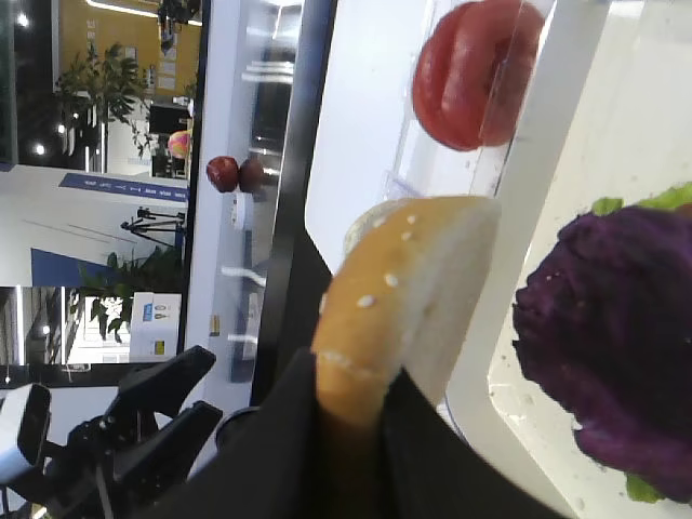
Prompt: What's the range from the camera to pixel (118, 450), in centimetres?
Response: I'd estimate 38.4 cm.

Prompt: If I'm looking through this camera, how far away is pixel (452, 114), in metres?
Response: Somewhere near 0.290 m.

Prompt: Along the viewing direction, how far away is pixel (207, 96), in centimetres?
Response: Depth: 144.8 cm.

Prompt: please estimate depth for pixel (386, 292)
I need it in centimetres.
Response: Maybe 9.2 cm.

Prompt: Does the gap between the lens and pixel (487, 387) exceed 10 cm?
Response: yes

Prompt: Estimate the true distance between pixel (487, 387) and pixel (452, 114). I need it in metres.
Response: Estimated: 0.160 m.

